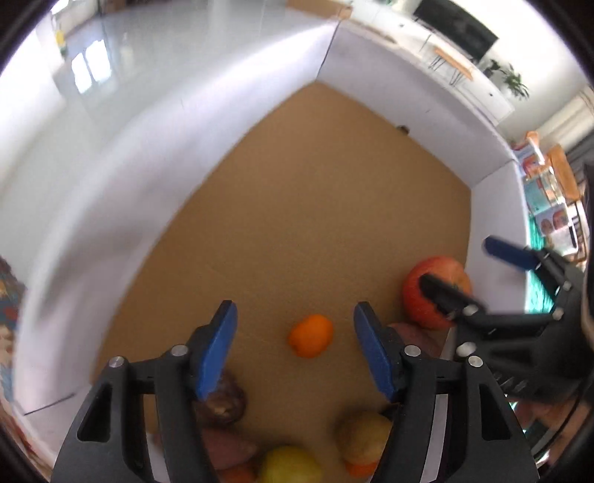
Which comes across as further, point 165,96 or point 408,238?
point 408,238

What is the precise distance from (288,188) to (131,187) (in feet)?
0.415

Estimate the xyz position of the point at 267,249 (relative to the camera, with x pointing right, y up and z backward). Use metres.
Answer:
(-0.020, -0.002, -0.177)

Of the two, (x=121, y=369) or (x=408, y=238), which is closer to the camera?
(x=121, y=369)

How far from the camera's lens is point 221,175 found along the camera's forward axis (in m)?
0.186

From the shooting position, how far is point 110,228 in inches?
4.29

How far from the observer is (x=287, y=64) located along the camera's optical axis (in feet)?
0.599

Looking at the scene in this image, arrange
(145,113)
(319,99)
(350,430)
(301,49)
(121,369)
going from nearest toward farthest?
(121,369) < (145,113) < (350,430) < (301,49) < (319,99)

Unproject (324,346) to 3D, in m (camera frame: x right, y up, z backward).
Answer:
(0.023, -0.073, -0.157)

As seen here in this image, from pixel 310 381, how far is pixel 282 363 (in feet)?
0.088

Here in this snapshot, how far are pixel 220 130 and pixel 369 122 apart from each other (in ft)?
0.591

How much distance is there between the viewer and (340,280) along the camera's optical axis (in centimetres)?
18.1

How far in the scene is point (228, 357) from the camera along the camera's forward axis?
149mm

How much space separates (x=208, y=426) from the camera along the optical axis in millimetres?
118

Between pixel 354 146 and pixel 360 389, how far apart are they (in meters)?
0.235

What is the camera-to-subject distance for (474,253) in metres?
0.210

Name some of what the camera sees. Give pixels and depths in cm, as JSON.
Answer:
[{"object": "apple", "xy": [416, 301], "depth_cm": 16.4}, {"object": "white-walled box", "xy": [408, 84], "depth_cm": 19.3}, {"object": "small orange", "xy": [310, 335], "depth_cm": 15.4}]

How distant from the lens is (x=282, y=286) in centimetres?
17.1
